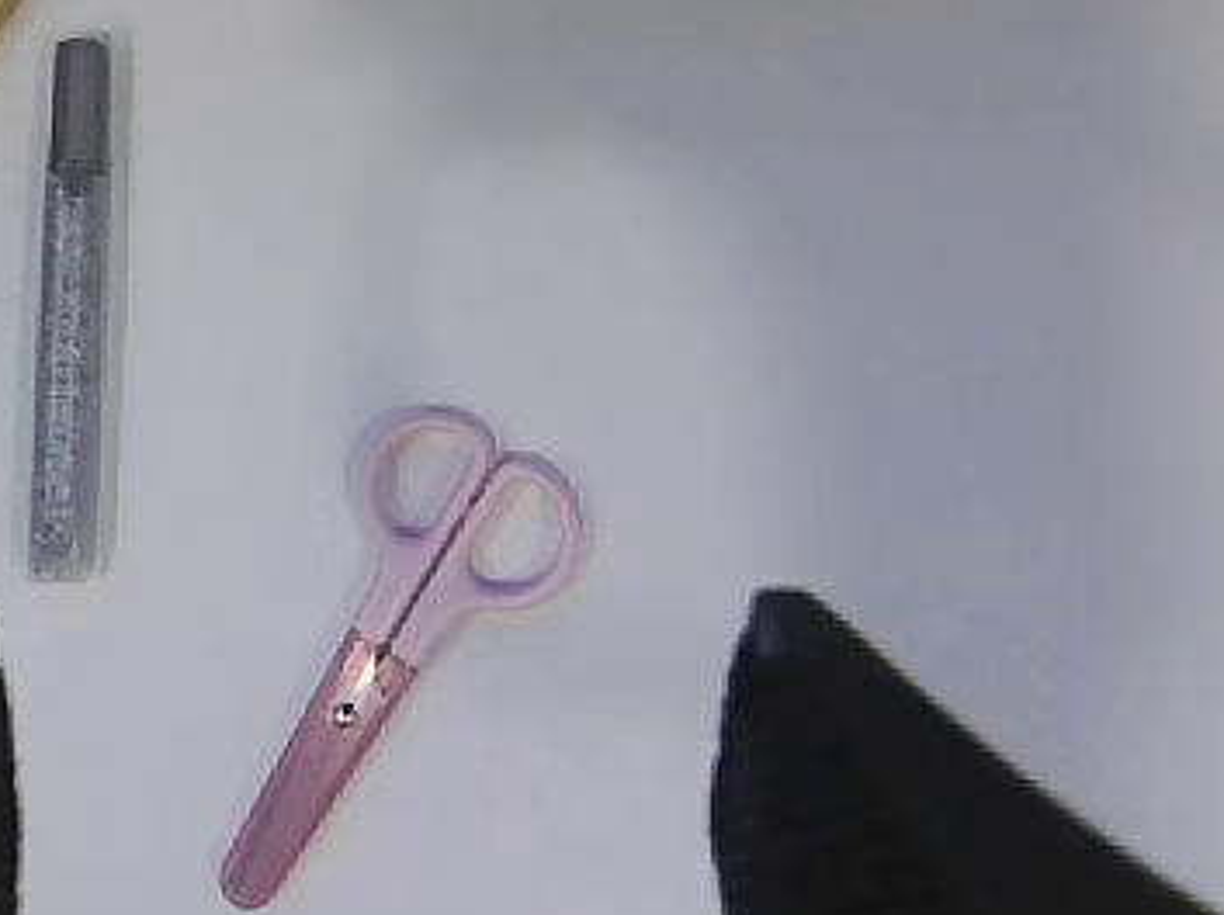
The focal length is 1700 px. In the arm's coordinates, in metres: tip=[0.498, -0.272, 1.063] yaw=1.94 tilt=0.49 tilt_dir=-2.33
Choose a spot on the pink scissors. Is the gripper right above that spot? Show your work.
Pink scissors: pixel (417, 639)
Where the gripper would land: (596, 410)
Gap right in the image ~ -0.040 m
Gap up in the image ~ -0.052 m
Image right, in the arm's axes = (cos(yaw), sin(yaw)) = (cos(1.94), sin(1.94)) = (-0.361, 0.933)
Image up, in the arm's axes = (-sin(yaw), cos(yaw)) = (-0.933, -0.361)
Move = gap right * image right + gap up * image up = -0.040 * (-0.361, 0.933) + (-0.052) * (-0.933, -0.361) = (0.063, -0.019) m
New position = tip + move = (0.498, -0.272) + (0.063, -0.019) = (0.561, -0.291) m
Length of the move = sqrt(0.063**2 + (-0.019)**2) = 0.066 m
Lined up (within 0.02 m)? 0.066 >= 0.02, so no
